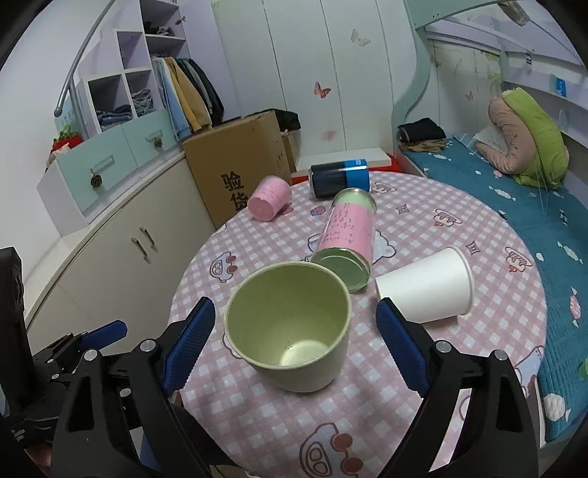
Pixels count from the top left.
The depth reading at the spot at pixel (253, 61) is 123.3 cm.
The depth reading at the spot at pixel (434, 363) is 6.3 cm.
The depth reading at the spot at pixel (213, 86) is 128.5 cm.
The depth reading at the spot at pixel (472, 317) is 17.9 cm.
